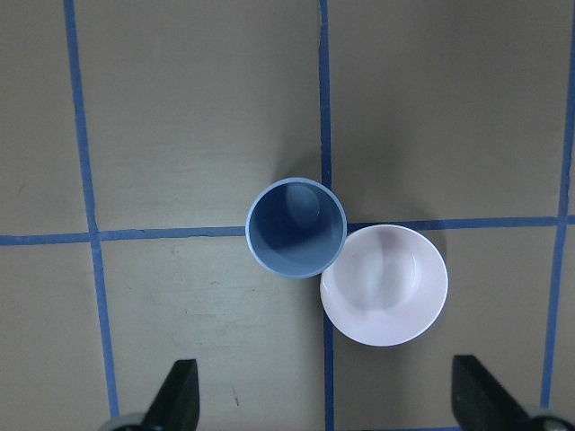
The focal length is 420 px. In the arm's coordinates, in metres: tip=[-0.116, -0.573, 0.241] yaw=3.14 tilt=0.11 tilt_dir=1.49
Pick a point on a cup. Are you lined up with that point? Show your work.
Cup: at (296, 224)
Where the gripper would land: (305, 224)
Error right in the image ≈ -0.008 m
Error up in the image ≈ 0.000 m
Image right, in the arm's axes = (cos(yaw), sin(yaw)) = (cos(3.14), sin(3.14)) = (-1.000, 0.002)
Image up, in the arm's axes = (-sin(yaw), cos(yaw)) = (-0.002, -1.000)
Move = error right × image right + error up × image up = -0.008 × (-1.000, 0.002) + 0.000 × (-0.002, -1.000) = (0.008, 0.000) m
New position = tip + move = (-0.116, -0.573) + (0.008, 0.000) = (-0.108, -0.573) m
Length of the move = √(0.008² + 0.000²) = 0.008 m
Lined up (within 0.02 m)? 0.008 < 0.02, so yes
